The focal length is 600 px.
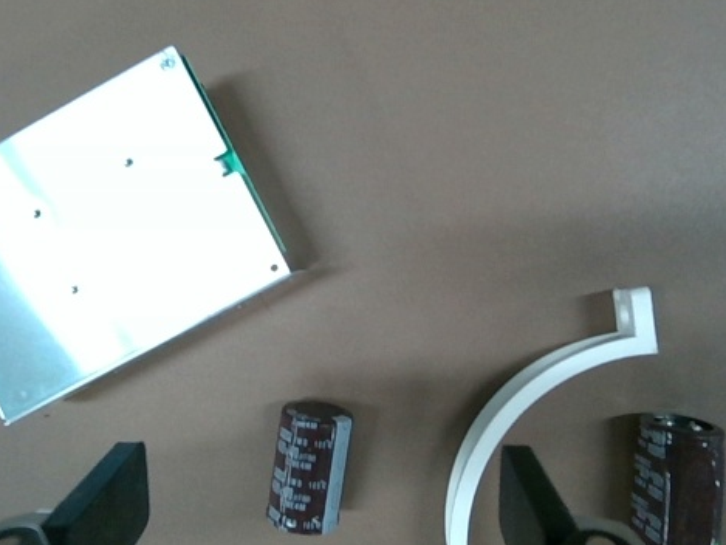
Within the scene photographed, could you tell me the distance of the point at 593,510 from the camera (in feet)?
0.85

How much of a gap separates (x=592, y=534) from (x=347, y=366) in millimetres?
162

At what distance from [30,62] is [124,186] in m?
0.10

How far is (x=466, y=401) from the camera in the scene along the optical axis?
0.26 m

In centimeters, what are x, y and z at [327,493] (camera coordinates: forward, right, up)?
(24.1, -1.4, -8.7)

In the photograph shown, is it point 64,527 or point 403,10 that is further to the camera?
point 403,10

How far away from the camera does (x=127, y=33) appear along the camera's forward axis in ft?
0.87

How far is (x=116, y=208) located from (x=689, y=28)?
0.806ft

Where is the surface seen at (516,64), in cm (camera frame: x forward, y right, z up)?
(25.3, 6.6, 8.9)

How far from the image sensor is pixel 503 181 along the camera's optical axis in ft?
0.84

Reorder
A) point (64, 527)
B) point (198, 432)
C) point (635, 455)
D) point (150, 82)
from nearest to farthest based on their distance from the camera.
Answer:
point (64, 527), point (150, 82), point (635, 455), point (198, 432)

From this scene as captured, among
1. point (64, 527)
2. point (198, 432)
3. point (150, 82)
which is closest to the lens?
point (64, 527)

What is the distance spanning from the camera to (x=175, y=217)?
8.93 inches

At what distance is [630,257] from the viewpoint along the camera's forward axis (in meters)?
0.25

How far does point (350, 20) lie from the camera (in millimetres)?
258

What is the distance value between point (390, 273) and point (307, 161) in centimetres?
6.1

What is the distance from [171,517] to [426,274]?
0.16 meters

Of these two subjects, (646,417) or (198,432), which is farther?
(198,432)

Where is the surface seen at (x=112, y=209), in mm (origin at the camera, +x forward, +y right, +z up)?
(228, -96, 24)

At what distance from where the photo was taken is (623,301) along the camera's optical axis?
24.0 centimetres

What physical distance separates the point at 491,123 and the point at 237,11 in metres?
0.12

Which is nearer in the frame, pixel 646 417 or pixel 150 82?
pixel 150 82

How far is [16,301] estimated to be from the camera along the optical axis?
23.3cm
